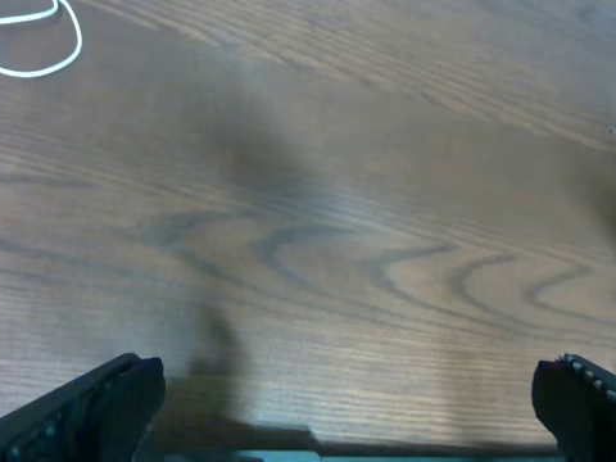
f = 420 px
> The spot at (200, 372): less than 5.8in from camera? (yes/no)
no
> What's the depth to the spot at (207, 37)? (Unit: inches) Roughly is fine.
about 18in
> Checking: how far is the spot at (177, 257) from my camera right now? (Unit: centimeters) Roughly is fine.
about 38cm
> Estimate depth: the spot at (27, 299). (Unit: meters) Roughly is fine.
about 0.35m
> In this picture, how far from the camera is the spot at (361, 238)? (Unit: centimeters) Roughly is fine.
about 43cm
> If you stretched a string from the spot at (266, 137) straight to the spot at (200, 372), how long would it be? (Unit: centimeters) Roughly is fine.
about 23cm
